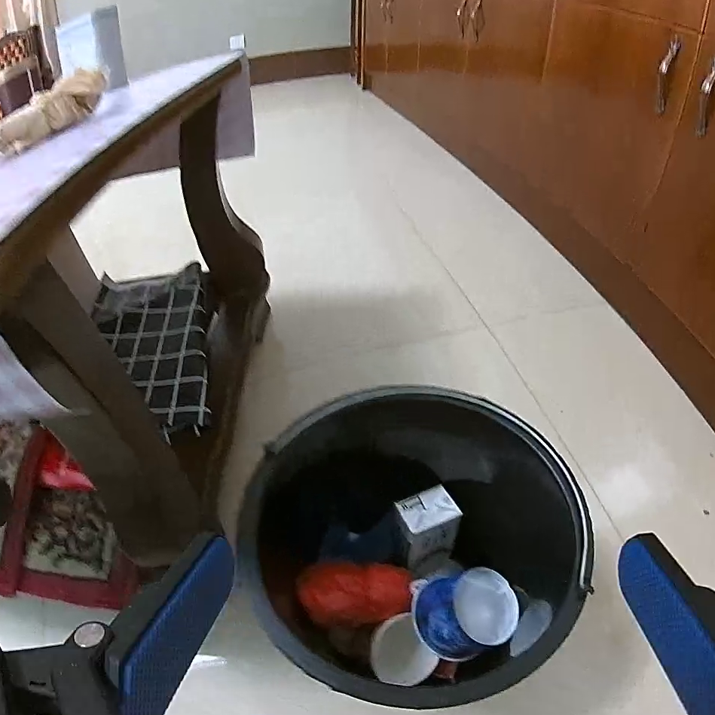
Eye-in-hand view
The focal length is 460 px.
(1) What's the grasp width for the small carton at (x=429, y=516)? Measure in mm. Roughly is fine.
Solution: 60 millimetres
(2) Measure the straight-line distance from the black trash bin at (x=401, y=441) to the small carton at (x=429, y=516). Measure in mm. Roughly is fine.
Solution: 76 millimetres
